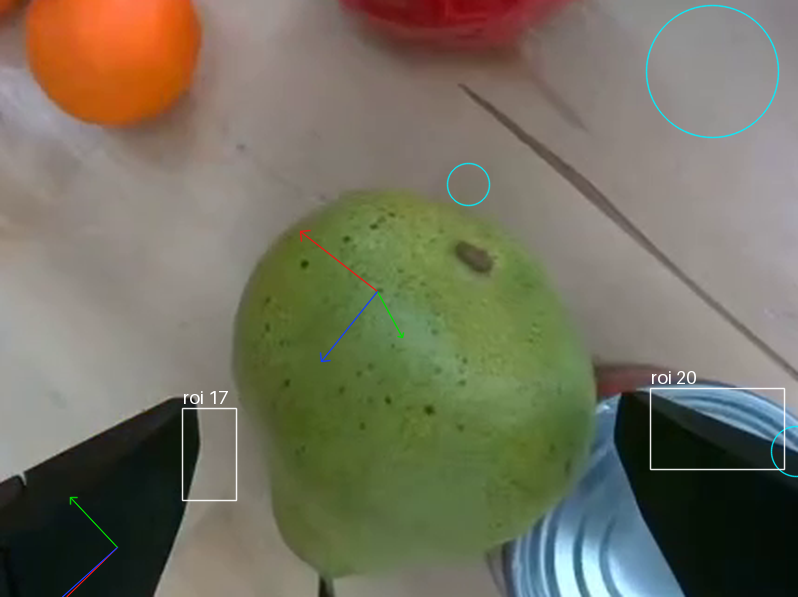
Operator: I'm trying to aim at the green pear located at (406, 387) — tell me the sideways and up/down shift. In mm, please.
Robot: left by 4; up by 10
